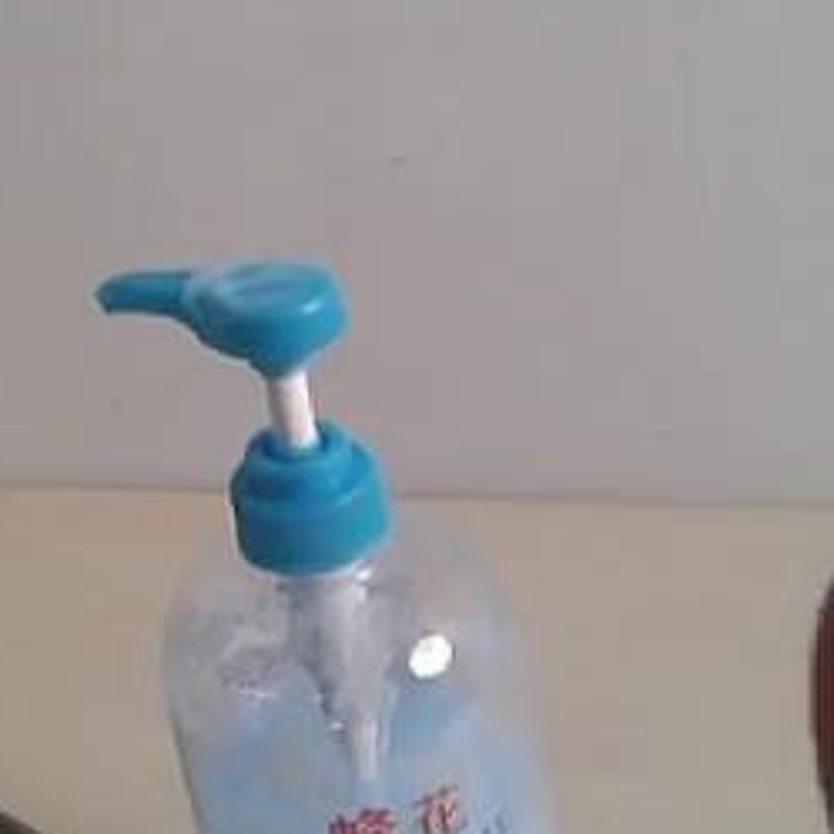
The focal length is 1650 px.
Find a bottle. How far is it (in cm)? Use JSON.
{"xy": [350, 711], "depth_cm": 35.9}
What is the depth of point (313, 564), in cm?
36.4
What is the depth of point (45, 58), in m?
0.671
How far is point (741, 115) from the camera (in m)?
0.578
